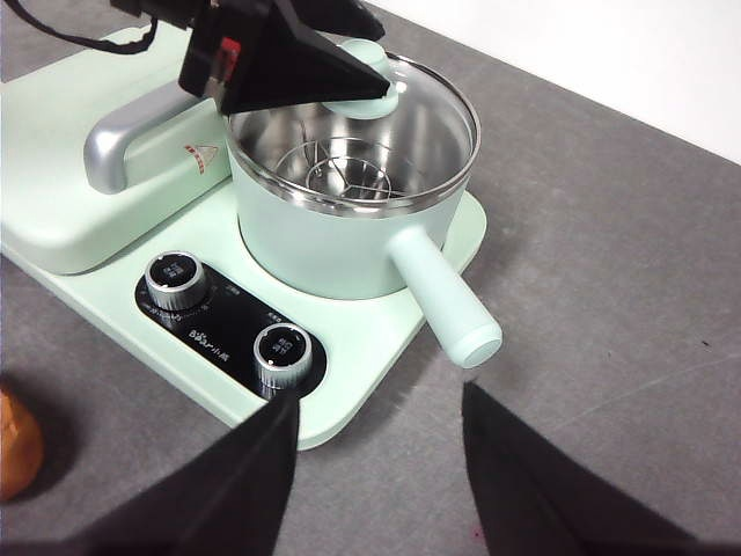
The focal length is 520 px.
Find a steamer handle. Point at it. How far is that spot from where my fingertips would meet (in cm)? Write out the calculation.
Where the fingertips would meet: at (384, 401), depth ≈ 12.3 cm
Steamer handle: at (469, 335), depth ≈ 26.7 cm
Forward = object depth − fingertip depth = 26.7 − 12.3 = 14.4 cm
Right of the fingertips ≈ 4.5 cm
Down from the fingertips ≈ 0.1 cm
Distance = √(forward² + right² + down²) = √(14.4² + 4.5² + 0.1²) = 15.1 cm
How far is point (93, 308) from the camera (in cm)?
31.9
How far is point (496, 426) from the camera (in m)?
0.10
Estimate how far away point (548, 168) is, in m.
0.56
